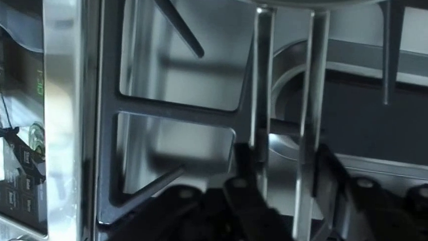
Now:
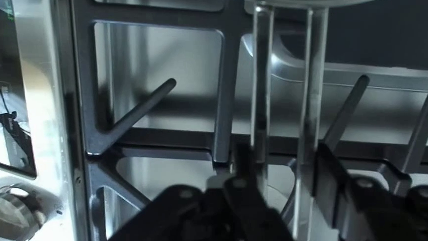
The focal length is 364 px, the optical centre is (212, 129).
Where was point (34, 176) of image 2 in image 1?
[44, 233]
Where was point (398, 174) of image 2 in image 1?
out of view
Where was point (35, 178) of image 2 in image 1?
[46, 236]
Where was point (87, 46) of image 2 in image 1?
[110, 132]
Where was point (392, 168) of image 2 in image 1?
out of view
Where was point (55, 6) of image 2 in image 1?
[84, 93]
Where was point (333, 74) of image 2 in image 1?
hidden
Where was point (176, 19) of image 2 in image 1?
[193, 116]
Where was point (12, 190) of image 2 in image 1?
out of view
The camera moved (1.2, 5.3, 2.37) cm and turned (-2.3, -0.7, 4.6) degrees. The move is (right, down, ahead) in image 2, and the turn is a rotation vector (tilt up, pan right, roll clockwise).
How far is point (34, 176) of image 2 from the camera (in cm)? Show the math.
Same point in image 1: (44, 233)
Lens distortion: small
Corrected for the turn = (44, 233) rotated by (2.3, 0.7, -4.6) degrees = (59, 230)
Shift in y = 230 - 176 = 54 px
Pixels from centre = 230 - 129 = 101 px
Depth = (focal length * move down - pixels from centre * move ahead) / shift = (364 * 5.3 - 101 * 2.37) / 54 = (1929.2 - 239.37) / 54 = 1689.83 / 54 = 31.3 cm
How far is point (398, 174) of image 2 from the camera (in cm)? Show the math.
Same point in image 1: out of view, so can't triangulate
Depth by eye ~ 29.3 cm
